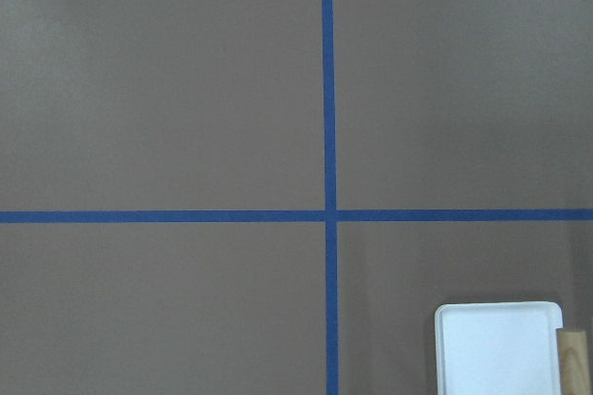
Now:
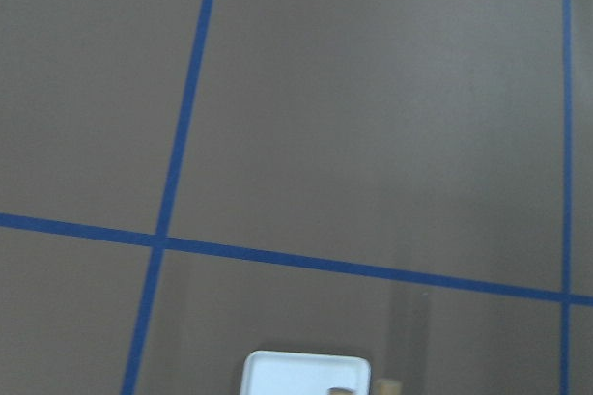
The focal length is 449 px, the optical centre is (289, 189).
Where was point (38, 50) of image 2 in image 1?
[191, 61]
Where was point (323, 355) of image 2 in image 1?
[509, 303]
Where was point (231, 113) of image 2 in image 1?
[373, 81]
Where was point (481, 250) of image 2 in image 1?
out of view
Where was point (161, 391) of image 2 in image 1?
[361, 351]
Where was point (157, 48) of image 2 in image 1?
[293, 34]
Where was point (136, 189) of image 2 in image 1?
[301, 171]
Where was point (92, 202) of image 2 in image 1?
[266, 189]
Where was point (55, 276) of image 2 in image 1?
[249, 260]
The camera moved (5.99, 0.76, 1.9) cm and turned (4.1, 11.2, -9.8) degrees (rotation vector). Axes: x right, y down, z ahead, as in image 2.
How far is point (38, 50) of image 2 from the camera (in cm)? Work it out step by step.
Match in image 1: (191, 61)
Lens distortion: small
Without the rotation = (191, 61) rotated by (-4.1, -11.2, 9.8) degrees = (119, 66)
Disparity in x = 119 - 38 = 81 px
Pixels from centre = 119 - 289 = -170 px
Depth = (focal length * move right - pixels from centre * move ahead) / disparity = (449 * 5.99 - (-170) * 1.9) / 81 = (2689.51 - (-323)) / 81 = 3012.51 / 81 = 37.2 cm
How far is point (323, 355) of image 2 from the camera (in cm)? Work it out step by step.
Match in image 1: (509, 303)
Lens distortion: small
Without the rotation = (509, 303) rotated by (-4.1, -11.2, 9.8) degrees = (389, 356)
Disparity in x = 389 - 323 = 66 px
Pixels from centre = 389 - 289 = 100 px
Depth = (focal length * move right - pixels from centre * move ahead) / disparity = (449 * 5.99 - 100 * 1.9) / 66 = (2689.51 - 190) / 66 = 2499.51 / 66 = 37.9 cm
